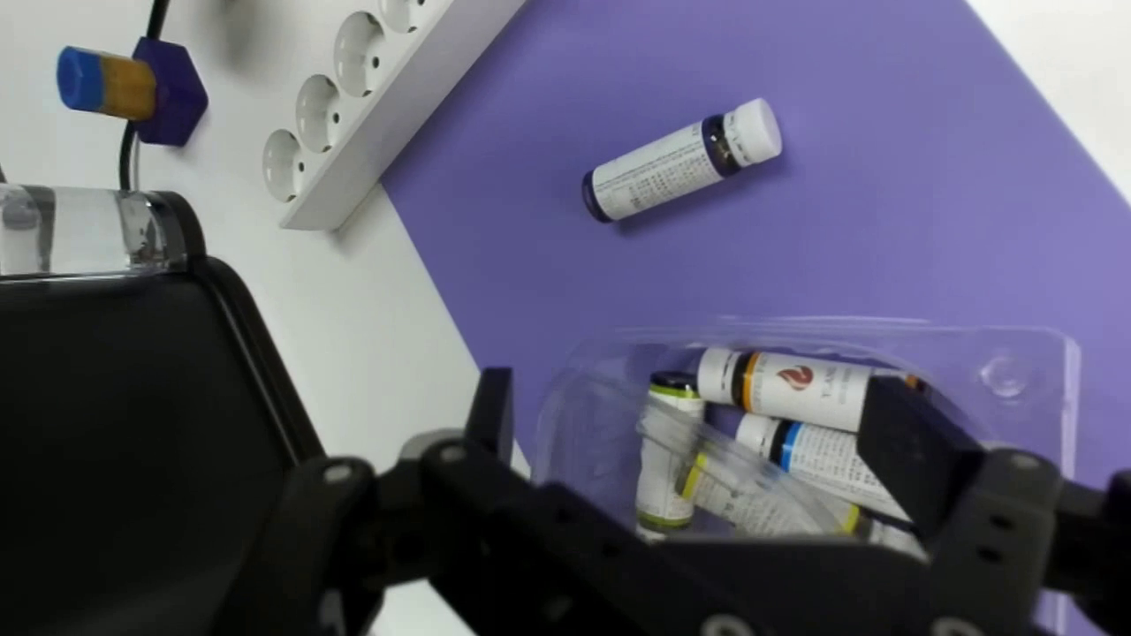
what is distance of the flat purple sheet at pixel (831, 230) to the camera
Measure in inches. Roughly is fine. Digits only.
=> 10
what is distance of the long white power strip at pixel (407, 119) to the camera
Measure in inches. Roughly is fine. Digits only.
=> 13
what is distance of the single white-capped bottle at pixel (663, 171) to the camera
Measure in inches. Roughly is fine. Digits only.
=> 10
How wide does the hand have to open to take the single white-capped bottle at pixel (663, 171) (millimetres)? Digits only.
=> 24
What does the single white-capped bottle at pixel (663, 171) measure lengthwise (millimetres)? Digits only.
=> 80
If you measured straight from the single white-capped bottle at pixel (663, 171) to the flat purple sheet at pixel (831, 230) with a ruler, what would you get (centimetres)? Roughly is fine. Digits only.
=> 7
